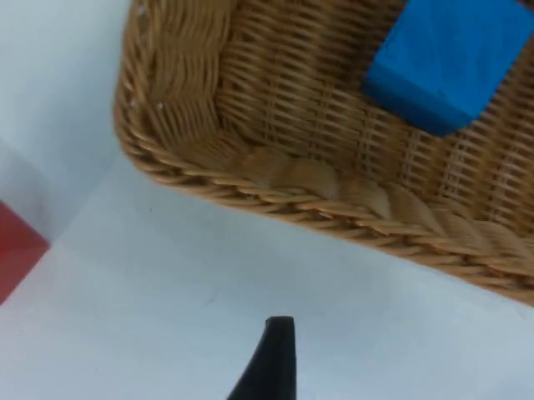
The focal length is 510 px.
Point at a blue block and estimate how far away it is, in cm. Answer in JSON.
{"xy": [447, 63], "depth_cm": 21.8}
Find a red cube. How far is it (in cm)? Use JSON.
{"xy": [16, 250], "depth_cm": 26.5}
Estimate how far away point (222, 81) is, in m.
0.28
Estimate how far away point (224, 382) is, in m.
0.29
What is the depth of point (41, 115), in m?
0.30
